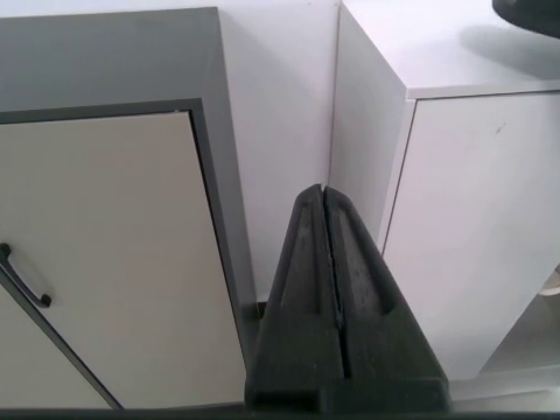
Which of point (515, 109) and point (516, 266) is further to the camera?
point (516, 266)

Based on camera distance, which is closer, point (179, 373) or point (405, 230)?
point (405, 230)

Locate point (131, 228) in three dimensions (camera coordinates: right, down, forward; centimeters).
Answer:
(-15.0, 1.9, 38.9)

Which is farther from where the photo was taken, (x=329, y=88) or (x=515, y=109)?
(x=329, y=88)

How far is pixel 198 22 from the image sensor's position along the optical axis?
1.439 feet

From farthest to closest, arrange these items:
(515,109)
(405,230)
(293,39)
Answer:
(293,39) > (405,230) > (515,109)

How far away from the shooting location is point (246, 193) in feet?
2.353

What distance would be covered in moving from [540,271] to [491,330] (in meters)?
0.151

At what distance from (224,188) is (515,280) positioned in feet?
1.324

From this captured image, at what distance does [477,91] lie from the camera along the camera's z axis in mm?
310

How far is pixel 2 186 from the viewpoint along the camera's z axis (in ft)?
1.128

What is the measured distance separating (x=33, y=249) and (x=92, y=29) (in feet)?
0.813

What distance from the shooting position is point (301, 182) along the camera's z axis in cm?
71.0

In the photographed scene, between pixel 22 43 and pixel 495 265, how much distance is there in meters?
0.597

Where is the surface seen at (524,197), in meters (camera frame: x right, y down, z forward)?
(0.260, -0.013, 0.395)

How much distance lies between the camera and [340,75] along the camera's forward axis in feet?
1.767

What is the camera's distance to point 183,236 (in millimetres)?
403

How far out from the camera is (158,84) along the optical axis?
32.4 cm

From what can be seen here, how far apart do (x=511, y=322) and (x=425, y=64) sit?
0.451 metres

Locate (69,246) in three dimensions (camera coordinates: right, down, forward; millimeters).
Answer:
(-219, 38, 400)

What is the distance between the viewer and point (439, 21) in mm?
414

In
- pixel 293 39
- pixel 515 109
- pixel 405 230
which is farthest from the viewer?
pixel 293 39

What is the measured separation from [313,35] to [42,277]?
1.503 ft
